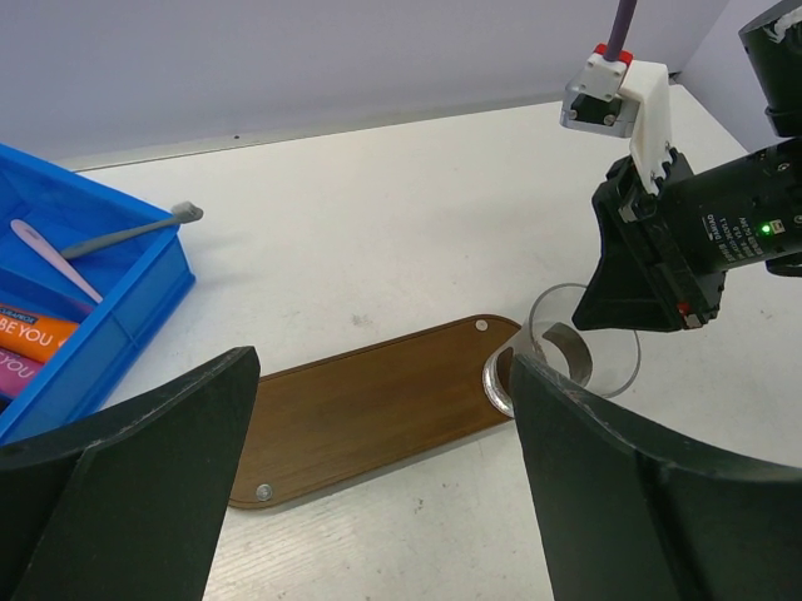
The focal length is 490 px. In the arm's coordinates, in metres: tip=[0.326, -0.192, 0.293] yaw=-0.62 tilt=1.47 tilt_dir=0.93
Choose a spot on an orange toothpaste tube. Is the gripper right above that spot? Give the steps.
Orange toothpaste tube: pixel (34, 337)
Going straight down, the gripper lands at: (341, 524)
Error right in the picture ≈ -0.260 m
Error up in the picture ≈ 0.127 m
Picture right, in the arm's axes = (cos(yaw), sin(yaw)) = (cos(-0.62), sin(-0.62)) = (0.814, -0.581)
Picture up, in the arm's axes = (-sin(yaw), cos(yaw)) = (0.581, 0.814)
Move = error right × picture right + error up × picture up = -0.260 × (0.814, -0.581) + 0.127 × (0.581, 0.814) = (-0.138, 0.254) m
Target = tip + move = (0.326, -0.192) + (-0.138, 0.254) = (0.188, 0.062) m
Length of the move = √((-0.138)² + 0.254²) = 0.289 m
Lined up (within 0.02 m)? 0.289 ≥ 0.02, so no
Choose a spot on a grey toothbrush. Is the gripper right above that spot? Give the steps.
Grey toothbrush: pixel (184, 213)
Going straight down, the gripper lands at: (341, 524)
Error right in the picture ≈ -0.141 m
Error up in the picture ≈ 0.199 m
Picture right, in the arm's axes = (cos(yaw), sin(yaw)) = (cos(-0.62), sin(-0.62)) = (0.814, -0.581)
Picture up, in the arm's axes = (-sin(yaw), cos(yaw)) = (0.581, 0.814)
Move = error right × picture right + error up × picture up = -0.141 × (0.814, -0.581) + 0.199 × (0.581, 0.814) = (0.001, 0.244) m
Target = tip + move = (0.326, -0.192) + (0.001, 0.244) = (0.327, 0.052) m
Length of the move = √(0.001² + 0.244²) = 0.244 m
Lined up (within 0.02 m)? 0.244 ≥ 0.02, so no
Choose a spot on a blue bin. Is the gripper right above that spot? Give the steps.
Blue bin: pixel (140, 276)
Going straight down, the gripper lands at: (341, 524)
Error right in the picture ≈ -0.170 m
Error up in the picture ≈ 0.157 m
Picture right, in the arm's axes = (cos(yaw), sin(yaw)) = (cos(-0.62), sin(-0.62)) = (0.814, -0.581)
Picture up, in the arm's axes = (-sin(yaw), cos(yaw)) = (0.581, 0.814)
Move = error right × picture right + error up × picture up = -0.170 × (0.814, -0.581) + 0.157 × (0.581, 0.814) = (-0.047, 0.227) m
Target = tip + move = (0.326, -0.192) + (-0.047, 0.227) = (0.279, 0.035) m
Length of the move = √((-0.047)² + 0.227²) = 0.232 m
Lined up (within 0.02 m)? 0.232 ≥ 0.02, so no
